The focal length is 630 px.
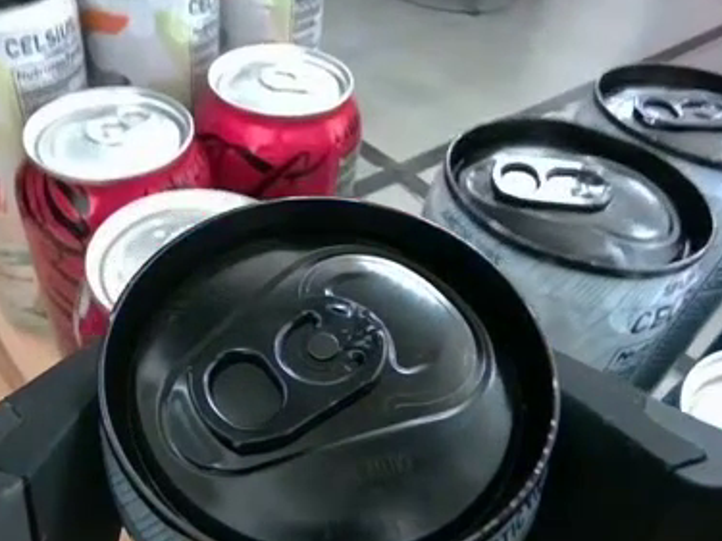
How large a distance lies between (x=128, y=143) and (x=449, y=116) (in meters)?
2.211

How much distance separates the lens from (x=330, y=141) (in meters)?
0.222

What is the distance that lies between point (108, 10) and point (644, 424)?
0.707 feet

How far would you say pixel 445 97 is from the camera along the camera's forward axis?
2.399 meters

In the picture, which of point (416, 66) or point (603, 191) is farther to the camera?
point (416, 66)

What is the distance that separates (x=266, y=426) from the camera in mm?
74

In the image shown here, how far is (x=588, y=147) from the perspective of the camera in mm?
154

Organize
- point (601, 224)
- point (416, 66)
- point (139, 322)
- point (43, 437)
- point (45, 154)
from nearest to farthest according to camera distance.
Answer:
point (43, 437)
point (139, 322)
point (601, 224)
point (45, 154)
point (416, 66)

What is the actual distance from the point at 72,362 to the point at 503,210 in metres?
0.088

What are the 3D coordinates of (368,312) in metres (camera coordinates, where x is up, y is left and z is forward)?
(-0.006, -0.001, 0.086)

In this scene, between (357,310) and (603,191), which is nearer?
(357,310)

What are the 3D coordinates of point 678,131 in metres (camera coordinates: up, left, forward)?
(0.035, -0.078, 0.168)

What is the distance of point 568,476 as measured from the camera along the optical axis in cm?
8.2

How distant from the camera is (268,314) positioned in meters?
0.084

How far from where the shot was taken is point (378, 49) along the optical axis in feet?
8.727

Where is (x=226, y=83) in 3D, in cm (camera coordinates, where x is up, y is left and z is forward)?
(6.8, 4.9, 22.1)

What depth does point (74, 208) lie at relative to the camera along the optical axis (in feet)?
0.575

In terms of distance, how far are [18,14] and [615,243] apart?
0.184m

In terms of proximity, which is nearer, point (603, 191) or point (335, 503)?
point (335, 503)

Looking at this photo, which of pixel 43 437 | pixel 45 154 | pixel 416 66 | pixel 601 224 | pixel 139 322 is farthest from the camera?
pixel 416 66

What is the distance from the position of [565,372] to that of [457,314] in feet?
0.050

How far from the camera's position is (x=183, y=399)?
0.077 metres

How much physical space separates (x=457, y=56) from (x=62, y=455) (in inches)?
110.72
